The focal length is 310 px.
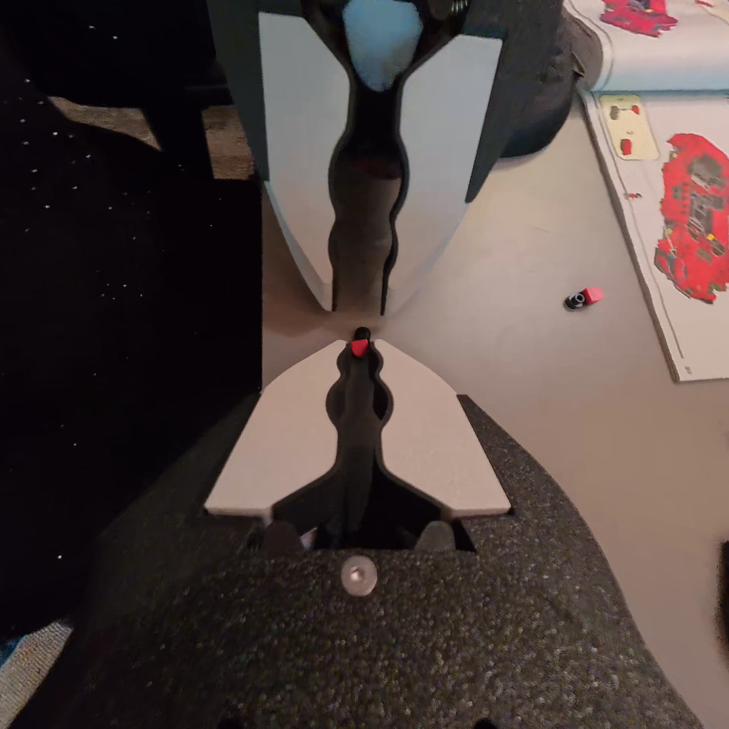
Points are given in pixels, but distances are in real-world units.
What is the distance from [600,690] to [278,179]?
0.138 meters

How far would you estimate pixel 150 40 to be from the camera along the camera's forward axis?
0.206 metres

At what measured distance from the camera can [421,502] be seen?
6.6 centimetres

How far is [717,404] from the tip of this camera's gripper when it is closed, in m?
0.175

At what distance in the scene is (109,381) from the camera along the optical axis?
5.98 inches

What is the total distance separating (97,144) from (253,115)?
155 millimetres

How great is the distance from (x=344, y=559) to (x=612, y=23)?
1.039ft

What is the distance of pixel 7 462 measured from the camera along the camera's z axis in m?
0.132

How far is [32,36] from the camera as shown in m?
0.196

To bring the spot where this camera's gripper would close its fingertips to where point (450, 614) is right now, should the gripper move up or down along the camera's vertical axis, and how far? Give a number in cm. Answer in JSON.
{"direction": "down", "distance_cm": 4.6}

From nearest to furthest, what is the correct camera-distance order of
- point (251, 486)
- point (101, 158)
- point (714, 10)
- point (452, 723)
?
point (452, 723), point (251, 486), point (101, 158), point (714, 10)

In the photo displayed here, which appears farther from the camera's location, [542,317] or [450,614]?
[542,317]

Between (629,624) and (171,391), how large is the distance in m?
0.191

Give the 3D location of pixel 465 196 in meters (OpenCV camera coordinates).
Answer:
(0.035, -0.058, 0.106)

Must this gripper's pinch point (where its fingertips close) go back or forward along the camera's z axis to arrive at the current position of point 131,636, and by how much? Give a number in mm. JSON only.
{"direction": "back", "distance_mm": 101}

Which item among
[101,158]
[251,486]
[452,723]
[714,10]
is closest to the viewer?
[452,723]

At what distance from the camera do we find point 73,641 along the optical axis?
46 millimetres

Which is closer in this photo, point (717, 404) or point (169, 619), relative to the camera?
point (169, 619)

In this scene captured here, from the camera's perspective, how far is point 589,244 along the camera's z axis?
0.554 feet

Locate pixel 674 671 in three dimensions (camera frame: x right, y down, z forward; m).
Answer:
(0.121, 0.120, 0.119)

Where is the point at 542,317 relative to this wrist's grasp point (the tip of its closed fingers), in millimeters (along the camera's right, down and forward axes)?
(93, -16, 12)

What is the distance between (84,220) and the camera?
156 mm

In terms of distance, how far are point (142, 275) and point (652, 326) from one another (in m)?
0.270

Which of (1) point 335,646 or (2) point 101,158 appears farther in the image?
(2) point 101,158

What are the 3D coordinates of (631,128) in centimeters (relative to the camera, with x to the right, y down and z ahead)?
(16.4, -14.5, 18.8)

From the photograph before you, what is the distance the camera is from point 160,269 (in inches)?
6.70

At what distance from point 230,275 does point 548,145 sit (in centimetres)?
20.7
